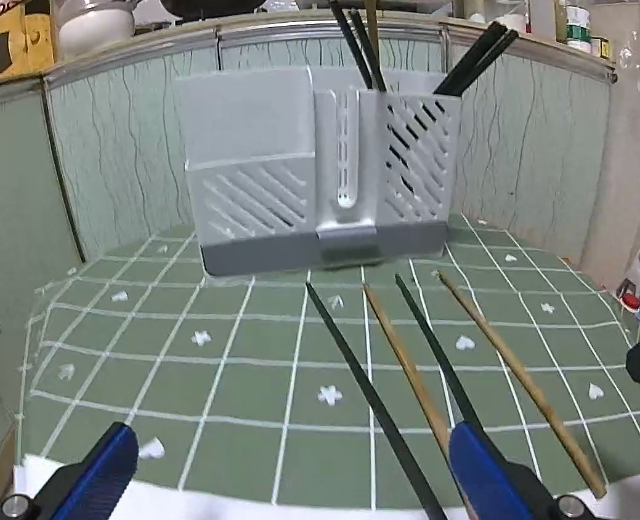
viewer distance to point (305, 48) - 67.5 cm
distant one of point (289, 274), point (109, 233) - point (109, 233)
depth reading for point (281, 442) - 18.6 cm
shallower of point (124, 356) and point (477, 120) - point (124, 356)
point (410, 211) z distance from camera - 34.6 cm
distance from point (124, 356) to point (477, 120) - 75.8 cm
